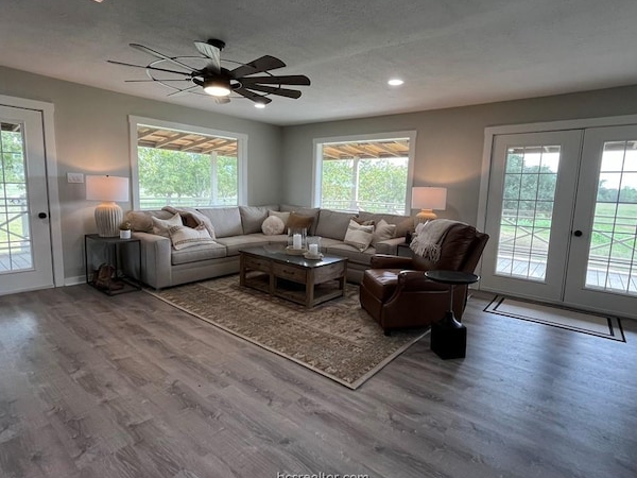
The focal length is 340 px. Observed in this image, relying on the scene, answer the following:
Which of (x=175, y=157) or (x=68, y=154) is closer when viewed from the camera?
(x=68, y=154)

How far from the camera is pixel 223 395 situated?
7.08ft

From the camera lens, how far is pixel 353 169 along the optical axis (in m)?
6.14

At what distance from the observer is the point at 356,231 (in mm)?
4812

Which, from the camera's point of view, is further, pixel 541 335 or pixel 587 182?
pixel 587 182

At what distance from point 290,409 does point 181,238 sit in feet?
9.71

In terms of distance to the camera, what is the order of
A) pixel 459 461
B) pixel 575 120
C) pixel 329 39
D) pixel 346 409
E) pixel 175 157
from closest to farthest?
pixel 459 461
pixel 346 409
pixel 329 39
pixel 575 120
pixel 175 157

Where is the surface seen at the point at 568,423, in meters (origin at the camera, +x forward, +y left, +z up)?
(1.97, -1.47, -1.08)

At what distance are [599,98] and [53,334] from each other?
595 cm

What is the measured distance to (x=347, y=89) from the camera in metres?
3.98

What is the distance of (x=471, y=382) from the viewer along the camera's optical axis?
2.36 metres

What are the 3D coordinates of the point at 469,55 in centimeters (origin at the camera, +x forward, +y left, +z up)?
(285, -130, 158)

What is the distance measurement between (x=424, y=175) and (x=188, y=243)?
348 cm

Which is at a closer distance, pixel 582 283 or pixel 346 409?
pixel 346 409

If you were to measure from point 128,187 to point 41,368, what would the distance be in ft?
9.19

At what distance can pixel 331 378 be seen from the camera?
2371 mm

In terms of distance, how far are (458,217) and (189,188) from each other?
4361mm

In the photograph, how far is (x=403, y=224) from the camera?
4.81 metres

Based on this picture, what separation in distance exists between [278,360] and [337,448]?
0.96m

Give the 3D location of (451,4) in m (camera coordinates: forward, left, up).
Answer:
(2.06, -0.83, 1.46)

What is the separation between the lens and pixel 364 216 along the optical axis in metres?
5.26

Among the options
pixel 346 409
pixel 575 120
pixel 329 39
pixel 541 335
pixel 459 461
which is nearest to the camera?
pixel 459 461

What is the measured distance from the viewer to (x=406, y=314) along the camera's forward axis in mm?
3025
